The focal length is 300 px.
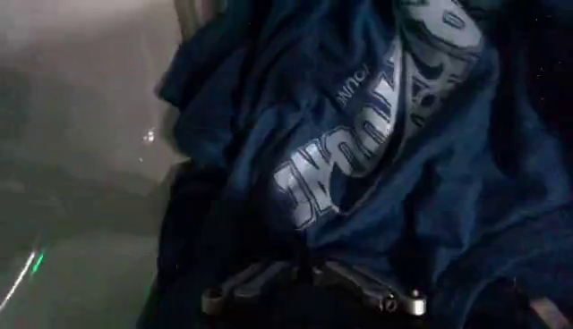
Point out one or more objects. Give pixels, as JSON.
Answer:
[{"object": "clothes", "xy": [358, 152]}, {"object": "pale drum wall", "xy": [81, 135]}]

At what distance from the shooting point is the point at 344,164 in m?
0.164
